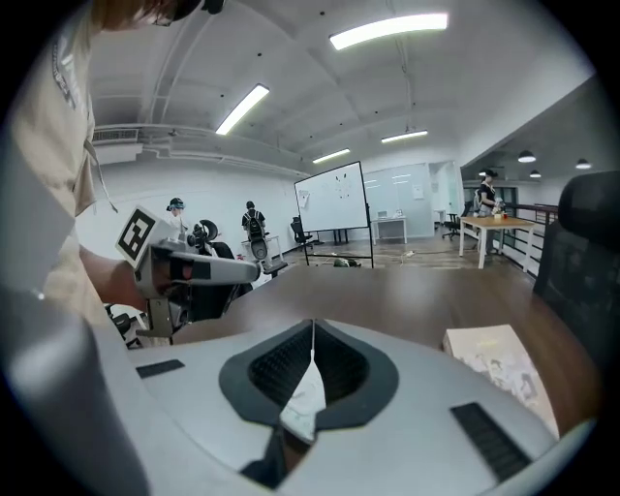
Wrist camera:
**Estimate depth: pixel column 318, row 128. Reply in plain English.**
Maybe 3.50 m.

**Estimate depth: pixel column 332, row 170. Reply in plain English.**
Maybe 1.94 m.

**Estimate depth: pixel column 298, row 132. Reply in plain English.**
Maybe 3.53 m.

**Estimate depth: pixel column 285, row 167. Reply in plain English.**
Maybe 4.43 m.

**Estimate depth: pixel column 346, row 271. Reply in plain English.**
Maybe 0.75 m.

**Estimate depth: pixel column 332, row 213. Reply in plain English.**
Maybe 2.13 m.

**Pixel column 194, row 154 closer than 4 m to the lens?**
Yes.

